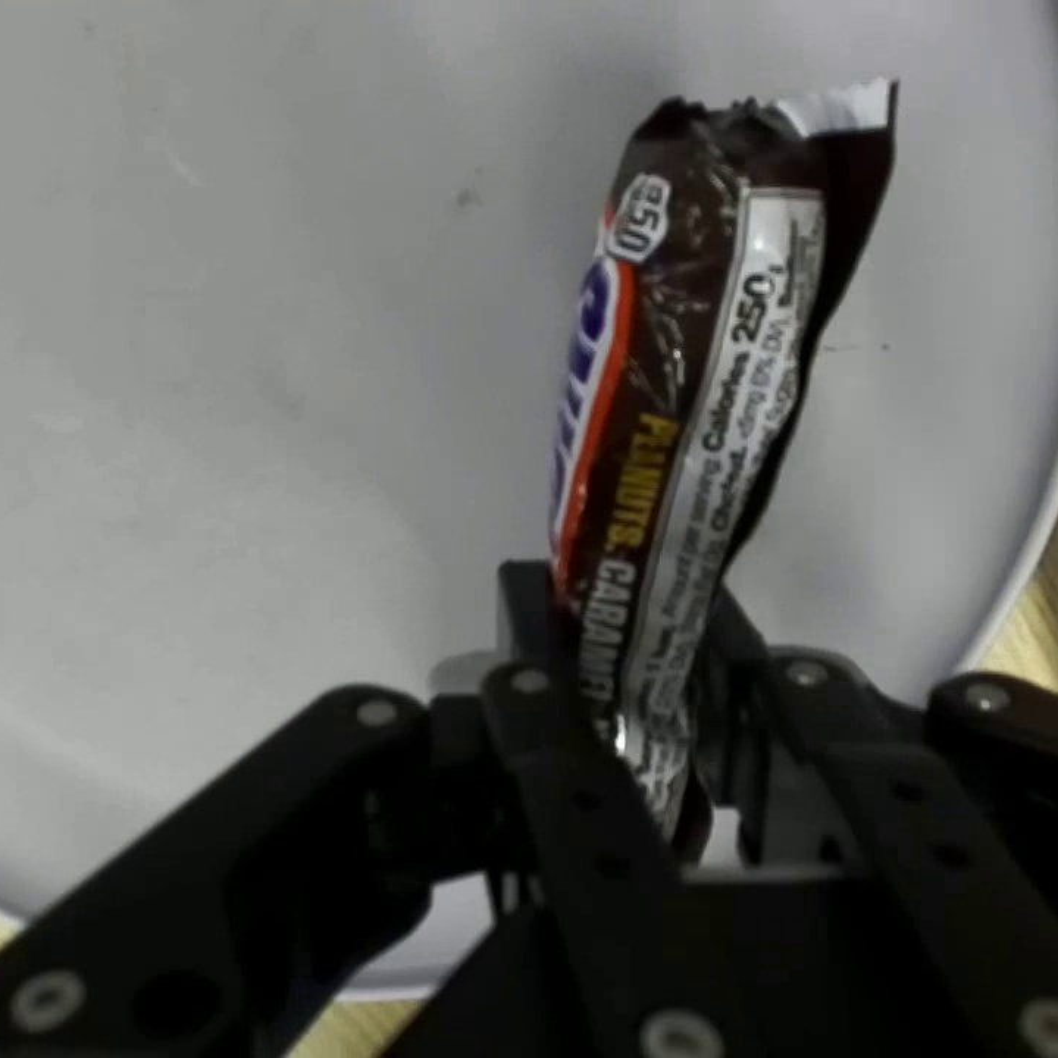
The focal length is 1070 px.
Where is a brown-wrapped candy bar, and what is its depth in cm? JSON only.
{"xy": [753, 181], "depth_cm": 11.5}
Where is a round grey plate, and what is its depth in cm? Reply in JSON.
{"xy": [55, 291], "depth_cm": 19.3}
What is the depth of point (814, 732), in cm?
11.3
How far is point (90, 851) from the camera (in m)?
0.229
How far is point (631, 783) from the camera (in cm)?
9.8
